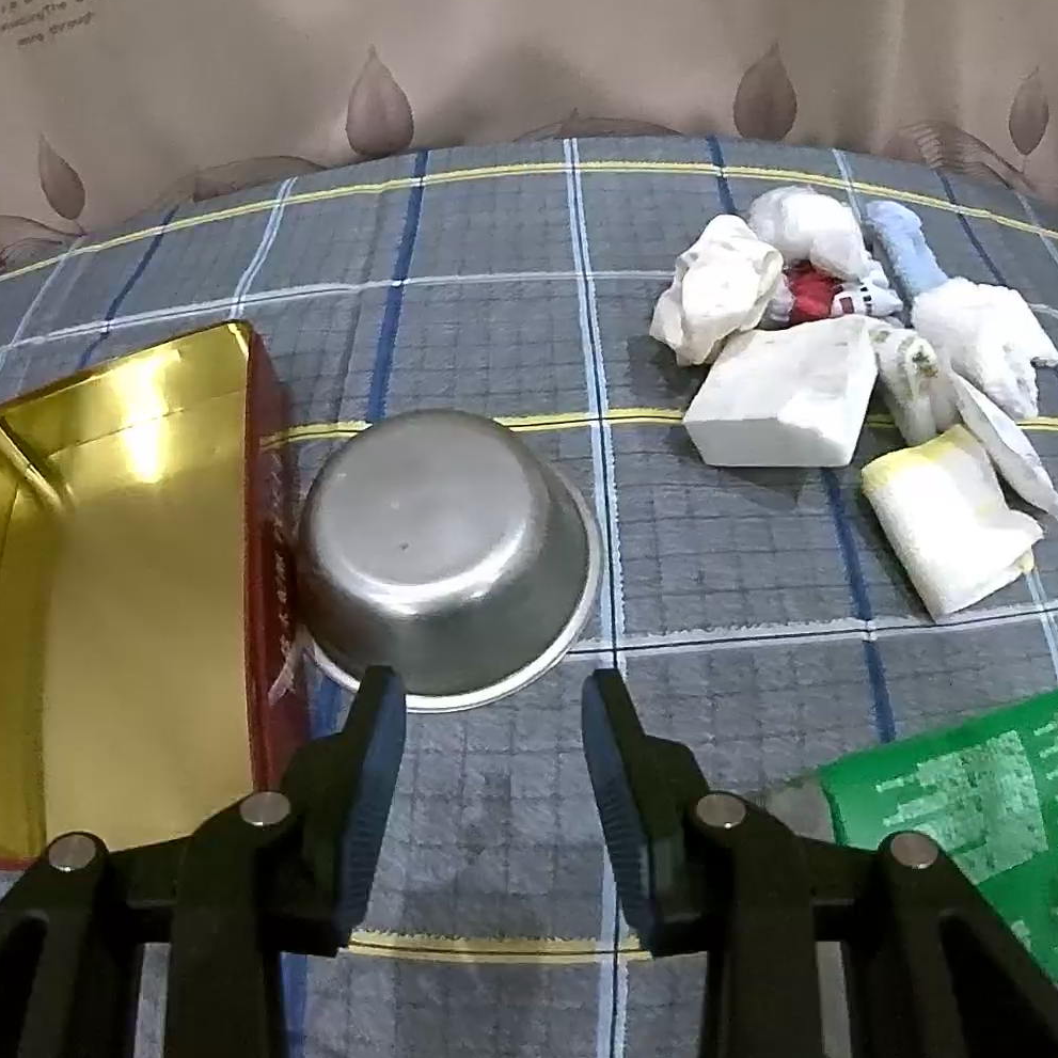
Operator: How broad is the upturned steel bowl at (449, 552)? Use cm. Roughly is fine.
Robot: Something like 12 cm.
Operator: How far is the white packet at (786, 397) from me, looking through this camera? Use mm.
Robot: Its depth is about 235 mm.
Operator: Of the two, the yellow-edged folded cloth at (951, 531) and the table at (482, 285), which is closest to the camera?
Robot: The yellow-edged folded cloth, it seems.
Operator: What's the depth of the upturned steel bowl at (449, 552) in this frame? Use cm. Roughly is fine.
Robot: Roughly 22 cm from the viewpoint.
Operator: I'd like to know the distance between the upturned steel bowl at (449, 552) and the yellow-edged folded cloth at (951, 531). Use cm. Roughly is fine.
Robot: Straight line: 20 cm.
